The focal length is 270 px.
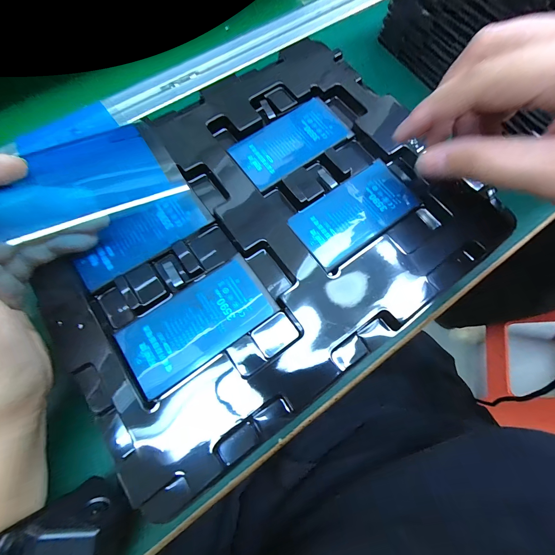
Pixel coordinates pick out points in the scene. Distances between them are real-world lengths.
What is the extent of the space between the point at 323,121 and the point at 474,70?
0.336ft

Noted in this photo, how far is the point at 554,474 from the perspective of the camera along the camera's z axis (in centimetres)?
13.0

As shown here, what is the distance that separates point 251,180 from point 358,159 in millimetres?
81

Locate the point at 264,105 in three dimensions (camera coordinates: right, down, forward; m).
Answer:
(-0.010, -0.134, 0.206)

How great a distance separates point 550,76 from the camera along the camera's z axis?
0.102 meters

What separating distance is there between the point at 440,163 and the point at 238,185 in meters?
0.122

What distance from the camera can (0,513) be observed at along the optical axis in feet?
0.398

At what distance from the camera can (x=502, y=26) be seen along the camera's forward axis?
0.124 metres

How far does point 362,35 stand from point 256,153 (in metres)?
0.228

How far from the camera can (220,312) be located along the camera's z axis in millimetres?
157

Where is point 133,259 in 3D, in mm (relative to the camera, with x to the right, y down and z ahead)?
(-90, -11, 166)

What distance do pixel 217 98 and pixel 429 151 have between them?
15.5cm

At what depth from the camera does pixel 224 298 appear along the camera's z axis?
6.31 inches

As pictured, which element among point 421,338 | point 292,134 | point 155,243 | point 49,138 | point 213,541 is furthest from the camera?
point 421,338

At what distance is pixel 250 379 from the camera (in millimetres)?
146

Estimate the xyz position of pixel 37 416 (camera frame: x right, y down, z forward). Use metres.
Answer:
(-0.121, 0.070, 0.134)

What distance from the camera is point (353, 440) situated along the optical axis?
0.260 metres

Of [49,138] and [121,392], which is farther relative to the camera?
[49,138]

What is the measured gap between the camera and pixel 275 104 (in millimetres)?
206

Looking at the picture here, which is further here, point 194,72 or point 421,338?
point 421,338

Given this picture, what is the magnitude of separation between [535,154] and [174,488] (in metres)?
0.226

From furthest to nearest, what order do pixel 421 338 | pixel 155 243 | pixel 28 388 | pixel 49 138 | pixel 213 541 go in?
pixel 421 338
pixel 213 541
pixel 49 138
pixel 155 243
pixel 28 388

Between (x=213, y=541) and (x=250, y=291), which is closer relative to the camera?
(x=250, y=291)
